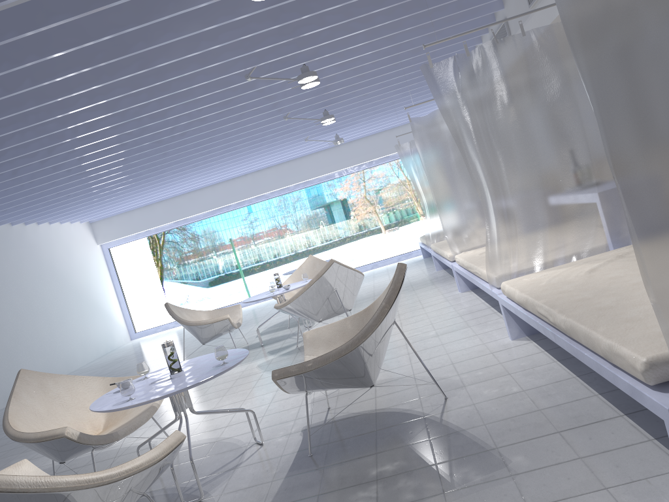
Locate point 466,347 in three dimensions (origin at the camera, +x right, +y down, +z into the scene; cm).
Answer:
(89, 65, 390)

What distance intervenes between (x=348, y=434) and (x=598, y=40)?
2.17 metres

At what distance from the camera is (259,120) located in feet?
22.3

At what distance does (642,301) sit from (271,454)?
1.91 m

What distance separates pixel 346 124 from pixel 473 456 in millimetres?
7404

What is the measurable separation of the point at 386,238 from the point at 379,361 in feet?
32.6

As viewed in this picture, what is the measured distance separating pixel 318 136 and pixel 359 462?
24.7ft

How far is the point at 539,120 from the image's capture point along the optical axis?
12.1ft

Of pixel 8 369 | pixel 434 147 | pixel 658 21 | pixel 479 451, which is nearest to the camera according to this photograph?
pixel 658 21

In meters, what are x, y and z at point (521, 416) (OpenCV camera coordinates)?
(0.82, 0.73, 2.56)

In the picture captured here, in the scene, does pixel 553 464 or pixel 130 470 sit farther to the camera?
pixel 553 464

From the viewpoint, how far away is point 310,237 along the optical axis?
12.9 metres

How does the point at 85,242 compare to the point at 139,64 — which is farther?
the point at 85,242

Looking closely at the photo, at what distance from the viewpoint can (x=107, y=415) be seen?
361 cm

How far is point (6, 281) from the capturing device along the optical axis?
8.39 m

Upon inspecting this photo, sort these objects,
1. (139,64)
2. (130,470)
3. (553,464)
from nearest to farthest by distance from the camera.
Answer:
(130,470) → (553,464) → (139,64)

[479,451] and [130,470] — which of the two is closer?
[130,470]

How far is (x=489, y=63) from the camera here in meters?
3.68

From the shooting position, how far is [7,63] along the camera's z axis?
3376 mm

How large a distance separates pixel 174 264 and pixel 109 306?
7.34ft

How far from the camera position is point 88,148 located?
19.3ft

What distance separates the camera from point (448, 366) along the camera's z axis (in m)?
3.59

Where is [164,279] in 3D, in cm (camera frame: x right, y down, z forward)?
(-385, 65, 1317)
